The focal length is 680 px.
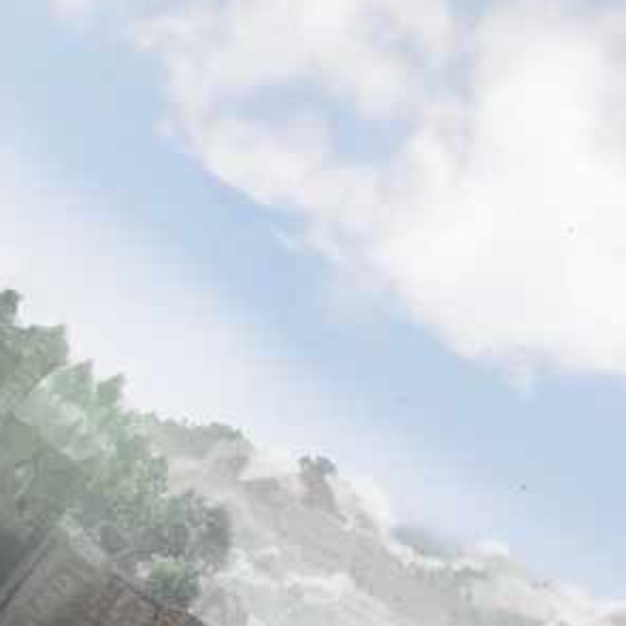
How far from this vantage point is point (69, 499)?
38.5 meters

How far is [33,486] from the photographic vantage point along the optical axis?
41.3 meters

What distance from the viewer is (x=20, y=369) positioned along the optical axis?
2732 centimetres

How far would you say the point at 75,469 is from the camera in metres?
42.5

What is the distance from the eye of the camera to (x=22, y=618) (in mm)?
22979

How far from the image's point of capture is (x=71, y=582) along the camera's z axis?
2381 centimetres

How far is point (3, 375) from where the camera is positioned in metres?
30.0

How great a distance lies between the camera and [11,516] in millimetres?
35702

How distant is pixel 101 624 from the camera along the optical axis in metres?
24.2
